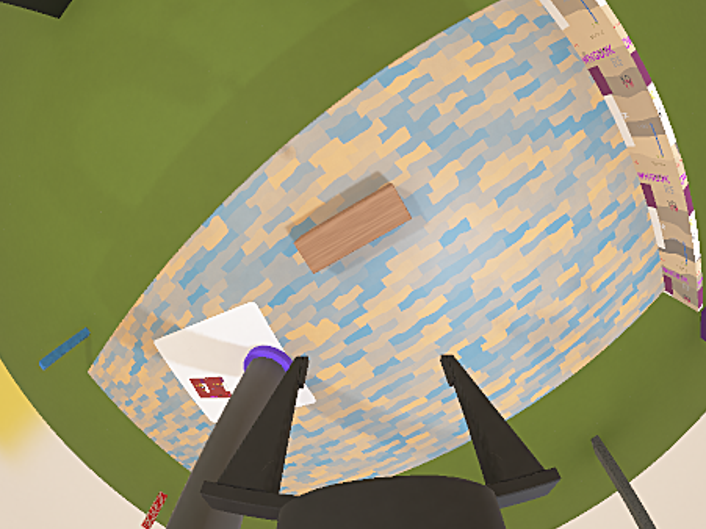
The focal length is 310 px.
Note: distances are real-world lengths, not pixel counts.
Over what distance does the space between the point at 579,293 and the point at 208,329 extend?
25.89 inches

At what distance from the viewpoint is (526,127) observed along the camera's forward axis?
14.33 inches

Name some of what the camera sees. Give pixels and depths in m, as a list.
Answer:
- block (353,227): 0.380 m
- card (210,387): 0.538 m

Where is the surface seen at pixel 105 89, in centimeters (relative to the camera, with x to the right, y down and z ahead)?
(-133.5, -92.0, 107.7)

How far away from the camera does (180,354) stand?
519 millimetres

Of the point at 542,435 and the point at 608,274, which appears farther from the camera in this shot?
the point at 542,435

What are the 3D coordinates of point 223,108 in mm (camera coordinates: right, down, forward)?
(-559, -661, 1115)

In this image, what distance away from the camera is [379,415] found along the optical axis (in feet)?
1.746

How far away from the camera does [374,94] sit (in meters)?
0.367

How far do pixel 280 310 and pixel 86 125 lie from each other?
5.738 feet

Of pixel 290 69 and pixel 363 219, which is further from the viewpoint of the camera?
pixel 290 69

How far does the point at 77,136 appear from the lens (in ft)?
3.796

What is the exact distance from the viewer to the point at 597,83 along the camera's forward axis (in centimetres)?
32.3

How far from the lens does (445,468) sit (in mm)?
1714

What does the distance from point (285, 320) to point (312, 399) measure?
172 mm

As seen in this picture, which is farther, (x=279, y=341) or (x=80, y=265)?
(x=80, y=265)

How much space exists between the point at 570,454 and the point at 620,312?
2259 mm

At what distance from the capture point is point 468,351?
47.9 cm
